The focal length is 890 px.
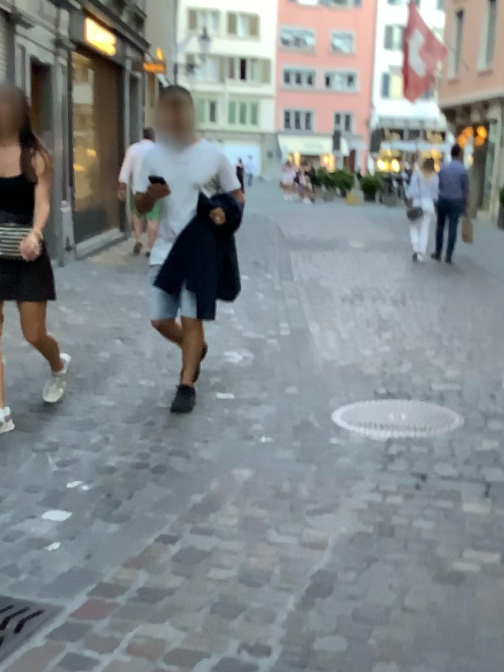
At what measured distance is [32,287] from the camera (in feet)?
14.6

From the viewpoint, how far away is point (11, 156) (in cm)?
424

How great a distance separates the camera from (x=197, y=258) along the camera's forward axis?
459 cm

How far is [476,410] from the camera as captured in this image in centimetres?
491

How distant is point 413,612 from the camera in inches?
102

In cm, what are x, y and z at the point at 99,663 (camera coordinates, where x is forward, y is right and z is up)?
(234, -40, -86)

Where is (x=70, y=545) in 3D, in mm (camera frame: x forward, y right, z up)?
(3098, -624, -722)

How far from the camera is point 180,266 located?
464 centimetres

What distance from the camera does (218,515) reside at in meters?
3.37

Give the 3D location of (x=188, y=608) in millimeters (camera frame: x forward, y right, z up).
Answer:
(2638, -187, -808)

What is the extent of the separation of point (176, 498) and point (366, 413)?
61.9 inches

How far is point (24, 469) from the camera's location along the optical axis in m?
3.83

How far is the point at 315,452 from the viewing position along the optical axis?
4146 mm
